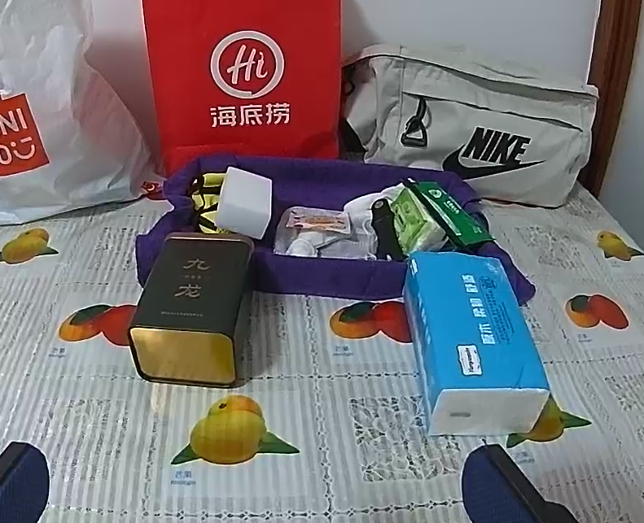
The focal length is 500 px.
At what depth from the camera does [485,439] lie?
0.35 m

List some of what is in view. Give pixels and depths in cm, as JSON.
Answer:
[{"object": "grey Nike pouch", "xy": [475, 131], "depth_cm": 59.5}, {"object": "purple cloth", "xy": [321, 274], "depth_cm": 45.7}, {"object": "red paper bag", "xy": [243, 65], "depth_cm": 55.2}, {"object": "blue tissue pack", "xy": [477, 338], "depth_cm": 35.3}, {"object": "dark tea tin", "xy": [190, 310], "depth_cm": 35.1}, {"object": "white MINISO bag", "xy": [16, 89], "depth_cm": 42.1}]

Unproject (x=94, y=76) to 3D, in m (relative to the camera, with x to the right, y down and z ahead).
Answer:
(-0.246, -0.213, 0.491)

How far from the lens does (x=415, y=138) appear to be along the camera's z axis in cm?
60.7

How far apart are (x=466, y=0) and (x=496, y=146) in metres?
0.26

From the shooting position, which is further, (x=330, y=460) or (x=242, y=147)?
(x=242, y=147)

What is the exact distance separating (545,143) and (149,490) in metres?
0.61

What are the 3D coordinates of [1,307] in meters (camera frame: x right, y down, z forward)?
(-0.318, 0.041, 0.423)

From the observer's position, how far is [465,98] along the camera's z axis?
588 millimetres

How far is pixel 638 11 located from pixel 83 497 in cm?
98.3

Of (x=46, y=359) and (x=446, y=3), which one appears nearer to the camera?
(x=46, y=359)

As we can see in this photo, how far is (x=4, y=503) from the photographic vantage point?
0.07m

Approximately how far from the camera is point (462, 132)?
59.5 centimetres

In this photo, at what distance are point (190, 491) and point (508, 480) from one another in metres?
0.26

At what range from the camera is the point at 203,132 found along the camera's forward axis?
1.954 feet

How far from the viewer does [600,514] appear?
0.965ft

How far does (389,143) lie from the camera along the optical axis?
62.4cm

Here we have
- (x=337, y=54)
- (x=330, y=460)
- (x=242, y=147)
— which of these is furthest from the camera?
(x=242, y=147)
